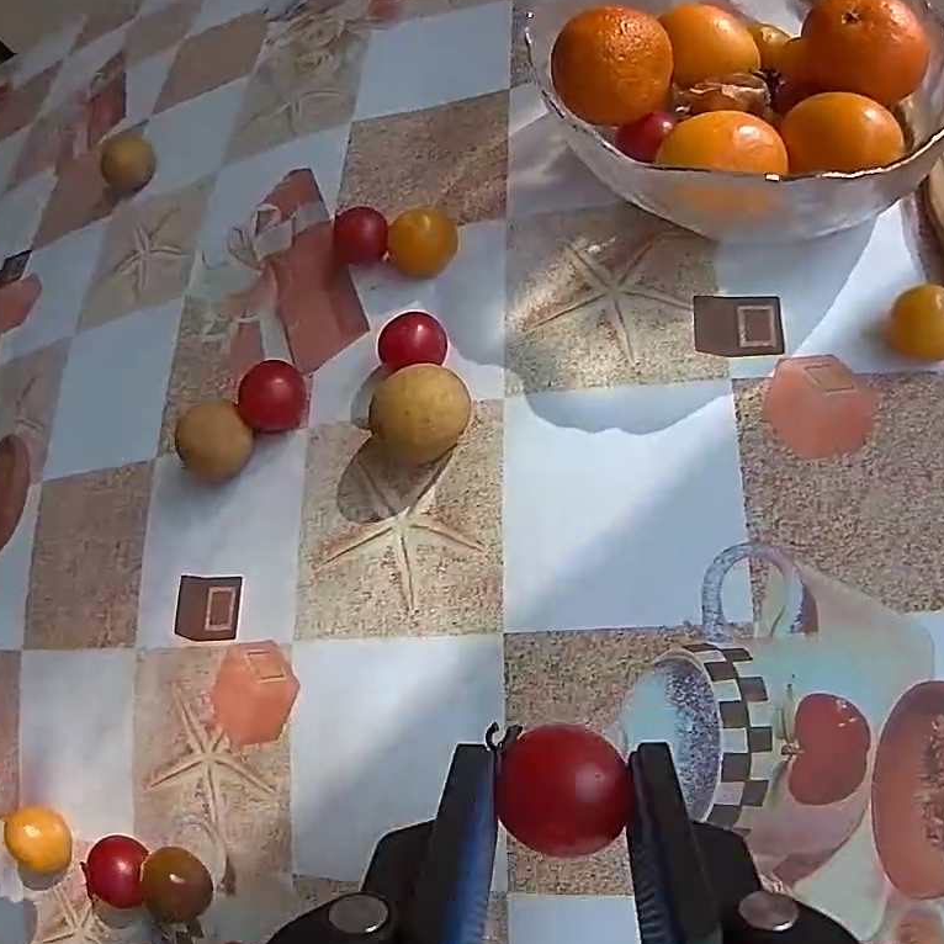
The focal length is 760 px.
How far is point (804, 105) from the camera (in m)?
0.17
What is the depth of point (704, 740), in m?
0.18
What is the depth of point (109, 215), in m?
0.27
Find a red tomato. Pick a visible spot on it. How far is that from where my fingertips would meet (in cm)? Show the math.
Where the fingertips would meet: at (562, 787), depth: about 12.9 cm
Red tomato: at (565, 796), depth: about 10.6 cm
Ahead = object depth - fingertip depth = 10.6 - 12.9 = -2.3 cm
Right of the fingertips: about 0.0 cm
Down from the fingertips: about -0.5 cm
Straight-line distance = sqrt(ahead^2 + right^2 + down^2) = sqrt((-2.3)^2 + 0.0^2 + (-0.5)^2) = 2.4 cm
